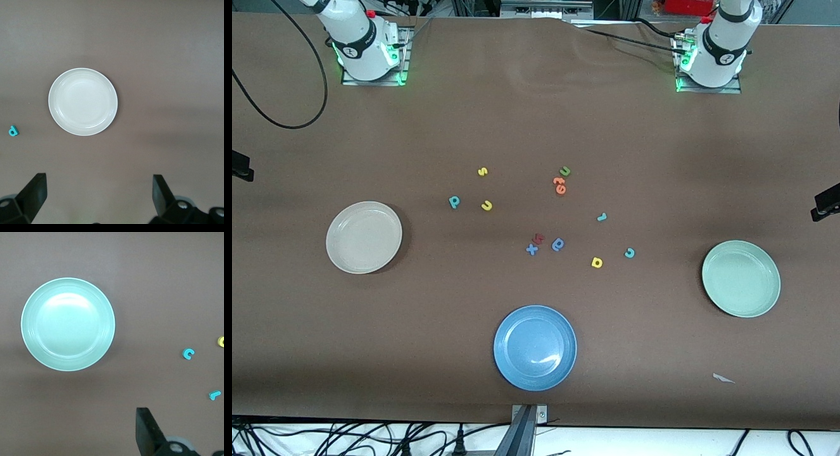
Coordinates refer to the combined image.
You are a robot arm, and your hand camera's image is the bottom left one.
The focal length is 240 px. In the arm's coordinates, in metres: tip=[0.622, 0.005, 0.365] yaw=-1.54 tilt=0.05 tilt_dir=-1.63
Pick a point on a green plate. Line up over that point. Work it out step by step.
Green plate: pixel (68, 323)
Spot straight below the gripper: (68, 334)
Gap right in the picture ~ 0.001 m
Gap up in the picture ~ 0.024 m
Picture right, in the arm's axes = (cos(yaw), sin(yaw)) = (cos(-1.54), sin(-1.54)) = (0.031, -1.000)
Picture up, in the arm's axes = (-sin(yaw), cos(yaw)) = (1.000, 0.031)
Move = gap right * picture right + gap up * picture up = 0.001 * (0.031, -1.000) + 0.024 * (1.000, 0.031) = (0.024, 0.000) m
New position = tip + move = (0.622, 0.005) + (0.024, 0.000) = (0.646, 0.005) m
Length of the move = sqrt(0.024**2 + 0.000**2) = 0.024 m
Lined up before moving (within 0.02 m)? 0.024 >= 0.02, so no
